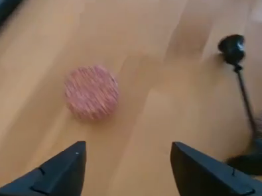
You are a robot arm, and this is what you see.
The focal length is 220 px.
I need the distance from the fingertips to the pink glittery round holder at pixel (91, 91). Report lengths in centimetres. 14.0 cm
